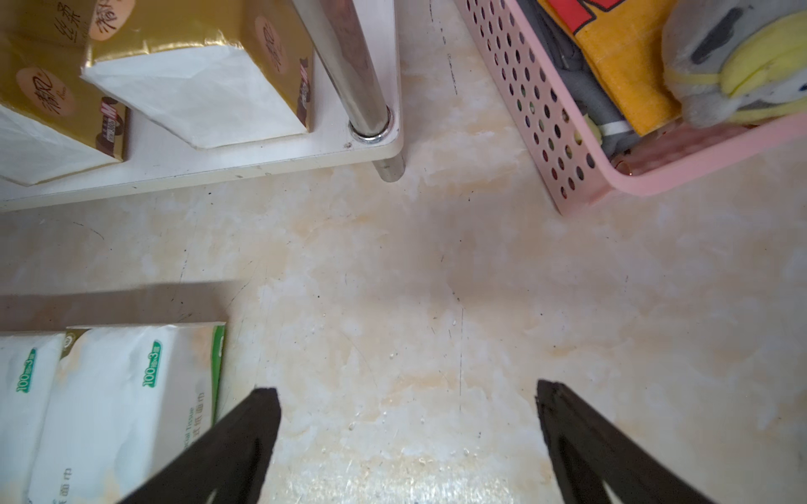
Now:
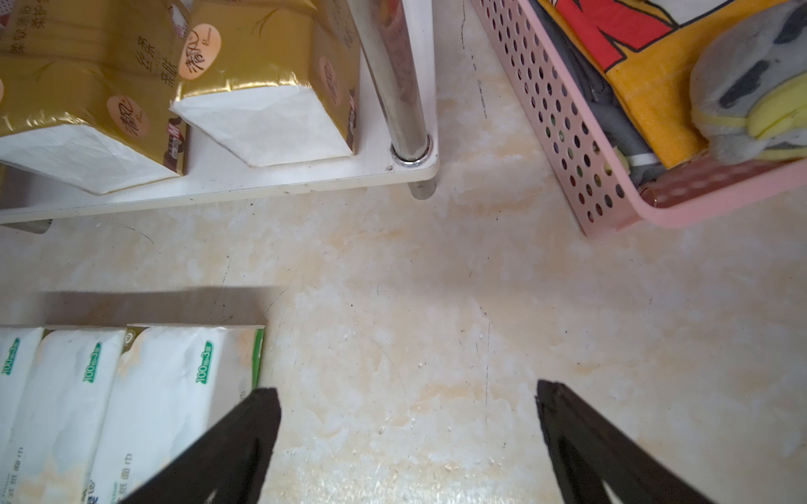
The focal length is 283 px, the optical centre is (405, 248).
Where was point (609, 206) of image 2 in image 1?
[581, 178]
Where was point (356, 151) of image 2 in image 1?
[311, 128]
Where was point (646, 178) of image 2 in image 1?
[619, 149]
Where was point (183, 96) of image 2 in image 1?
[94, 61]
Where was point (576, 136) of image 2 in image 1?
[546, 106]
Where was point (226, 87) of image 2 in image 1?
[143, 49]
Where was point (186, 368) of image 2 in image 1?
[132, 371]
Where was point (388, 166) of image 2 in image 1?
[346, 143]
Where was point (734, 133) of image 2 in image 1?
[707, 92]
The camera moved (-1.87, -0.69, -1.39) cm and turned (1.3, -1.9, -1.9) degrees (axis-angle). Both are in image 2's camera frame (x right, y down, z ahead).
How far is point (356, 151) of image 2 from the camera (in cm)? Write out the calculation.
Same point in image 1: (311, 128)
Lens distortion: small, but non-square pixels can throw off triangulation
Estimated depth ≈ 21.4 cm
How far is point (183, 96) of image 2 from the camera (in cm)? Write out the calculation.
Same point in image 1: (94, 61)
Lens distortion: small, but non-square pixels can throw off triangulation
Estimated depth ≈ 15.3 cm
